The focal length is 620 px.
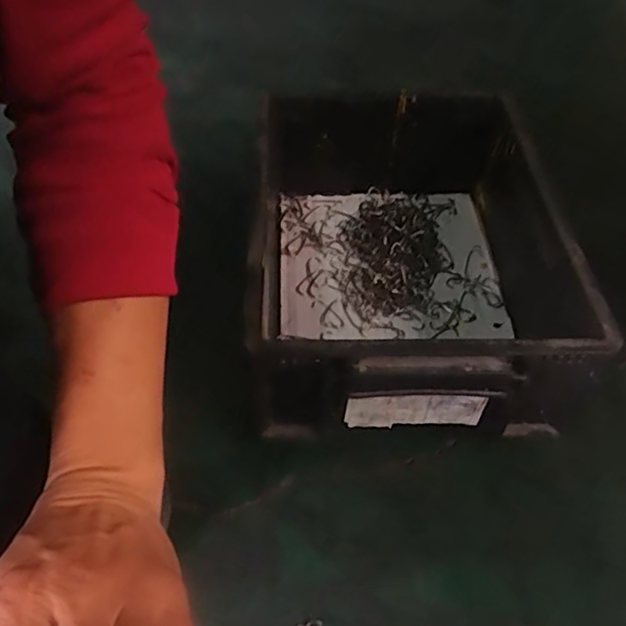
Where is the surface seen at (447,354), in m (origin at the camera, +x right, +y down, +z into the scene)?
(0.087, 0.027, 0.399)

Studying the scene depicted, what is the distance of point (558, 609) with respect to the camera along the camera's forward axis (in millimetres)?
417

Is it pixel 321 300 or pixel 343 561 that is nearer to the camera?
pixel 343 561

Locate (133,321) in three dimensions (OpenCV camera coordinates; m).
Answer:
(-0.082, 0.004, 0.281)

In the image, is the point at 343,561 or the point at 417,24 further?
the point at 417,24

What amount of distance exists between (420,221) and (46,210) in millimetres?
406

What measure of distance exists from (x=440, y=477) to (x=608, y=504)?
131 mm

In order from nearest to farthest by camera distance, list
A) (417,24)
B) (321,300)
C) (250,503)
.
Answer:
(250,503) → (321,300) → (417,24)

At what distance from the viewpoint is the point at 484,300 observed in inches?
23.05

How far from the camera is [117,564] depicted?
0.721 feet

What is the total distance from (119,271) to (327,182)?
0.478 m

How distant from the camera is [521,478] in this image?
47.4 cm

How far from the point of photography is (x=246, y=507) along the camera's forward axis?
449mm

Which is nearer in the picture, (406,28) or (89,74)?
(89,74)

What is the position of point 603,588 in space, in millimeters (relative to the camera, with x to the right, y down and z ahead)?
(206, 195, 430)

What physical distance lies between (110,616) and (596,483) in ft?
1.321

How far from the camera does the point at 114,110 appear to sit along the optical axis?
10.66 inches

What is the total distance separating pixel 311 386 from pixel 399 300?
0.193m

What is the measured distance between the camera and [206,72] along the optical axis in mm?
846

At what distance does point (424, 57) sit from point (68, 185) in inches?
37.00

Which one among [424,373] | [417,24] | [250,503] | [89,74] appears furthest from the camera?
[417,24]

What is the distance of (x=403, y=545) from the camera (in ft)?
1.436

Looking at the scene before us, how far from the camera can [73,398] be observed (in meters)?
0.268
